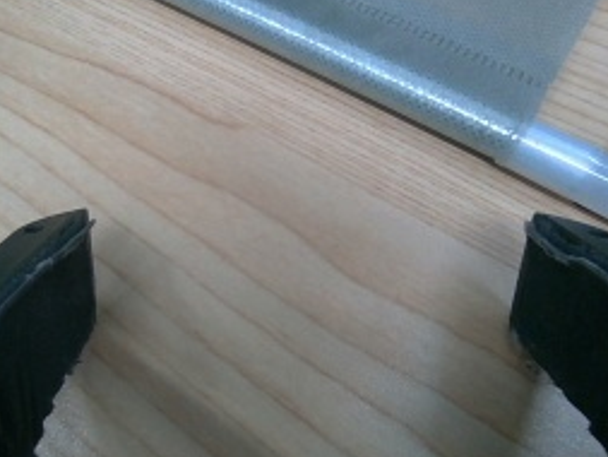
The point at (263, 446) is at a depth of 9.4 cm.
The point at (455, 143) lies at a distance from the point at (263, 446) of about 8.1 cm.
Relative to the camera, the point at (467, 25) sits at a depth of 14.3 cm.
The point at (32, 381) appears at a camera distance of 6.6 cm.
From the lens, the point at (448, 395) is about 10.1 cm away.
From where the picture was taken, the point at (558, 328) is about 8.3 cm away.
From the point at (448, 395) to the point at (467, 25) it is 9.7 cm.
